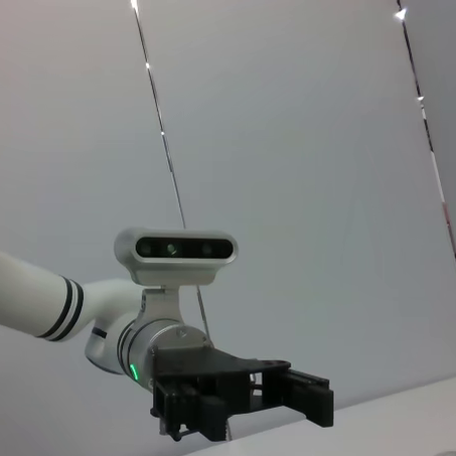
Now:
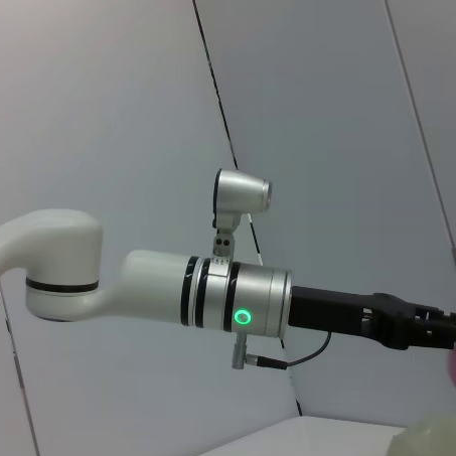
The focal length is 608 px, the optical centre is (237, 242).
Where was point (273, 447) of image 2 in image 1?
[452, 401]
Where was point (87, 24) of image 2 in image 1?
out of view
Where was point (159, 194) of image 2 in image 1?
[336, 135]
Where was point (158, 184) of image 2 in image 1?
[335, 124]
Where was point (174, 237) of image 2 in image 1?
[351, 179]
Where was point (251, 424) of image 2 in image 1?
[427, 374]
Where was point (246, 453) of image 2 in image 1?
[422, 404]
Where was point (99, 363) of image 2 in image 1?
[274, 303]
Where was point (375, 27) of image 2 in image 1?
out of view
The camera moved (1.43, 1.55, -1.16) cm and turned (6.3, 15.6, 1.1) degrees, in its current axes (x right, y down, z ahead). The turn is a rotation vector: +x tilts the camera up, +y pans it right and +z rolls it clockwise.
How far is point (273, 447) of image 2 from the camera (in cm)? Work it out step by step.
Same point in image 1: (452, 401)
Lens distortion: small
Corrected for the turn = (452, 401) rotated by (-6.3, -15.6, -1.1) degrees = (286, 461)
Parallax in y = 461 - 447 = 14 px
Pixels from centre = 461 - 242 = 219 px
Depth = (focal length · move down - pixels from centre · move ahead) / parallax = (608 · 1.55 - 219 · (-1.16)) / 14 = (942.4 - (-254.04)) / 14 = 1196.44 / 14 = 85.5 cm
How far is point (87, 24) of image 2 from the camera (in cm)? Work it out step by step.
Same point in image 1: out of view, so can't triangulate
Depth by eye ≈ 95.4 cm
